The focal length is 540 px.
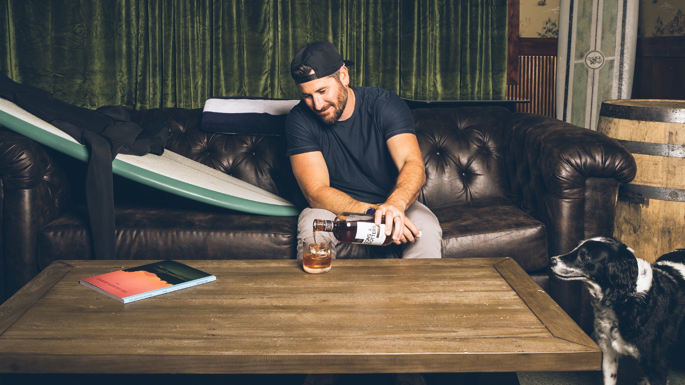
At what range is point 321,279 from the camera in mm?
1342

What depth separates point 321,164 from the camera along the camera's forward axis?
205cm

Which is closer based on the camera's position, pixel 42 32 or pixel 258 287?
pixel 258 287

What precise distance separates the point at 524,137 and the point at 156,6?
2.75 m

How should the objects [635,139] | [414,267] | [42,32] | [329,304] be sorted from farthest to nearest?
[42,32] > [635,139] > [414,267] > [329,304]

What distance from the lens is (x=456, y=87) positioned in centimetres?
400

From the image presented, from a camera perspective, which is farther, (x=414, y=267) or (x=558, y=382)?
(x=558, y=382)

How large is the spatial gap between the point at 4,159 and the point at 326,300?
4.70ft

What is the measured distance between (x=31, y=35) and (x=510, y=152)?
11.1 feet

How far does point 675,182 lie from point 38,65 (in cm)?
395

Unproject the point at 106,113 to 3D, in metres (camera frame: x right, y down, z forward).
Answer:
(-1.08, -0.36, 2.48)

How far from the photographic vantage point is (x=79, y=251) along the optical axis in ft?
6.56

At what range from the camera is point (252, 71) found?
391 cm

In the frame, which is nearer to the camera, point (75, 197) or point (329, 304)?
point (329, 304)

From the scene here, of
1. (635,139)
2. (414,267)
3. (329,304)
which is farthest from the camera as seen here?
(635,139)

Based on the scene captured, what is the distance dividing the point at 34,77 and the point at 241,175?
88.2 inches

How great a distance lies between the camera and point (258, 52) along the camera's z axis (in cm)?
389

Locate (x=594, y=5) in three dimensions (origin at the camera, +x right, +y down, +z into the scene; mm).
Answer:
(1627, -1208, 3498)

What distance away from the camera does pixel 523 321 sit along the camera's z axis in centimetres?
109

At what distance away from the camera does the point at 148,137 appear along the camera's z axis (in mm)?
2402

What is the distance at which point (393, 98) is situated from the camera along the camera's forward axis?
2127 millimetres

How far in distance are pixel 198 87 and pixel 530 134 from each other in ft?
8.15

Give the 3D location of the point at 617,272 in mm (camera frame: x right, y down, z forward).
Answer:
(773, 224, 1522)
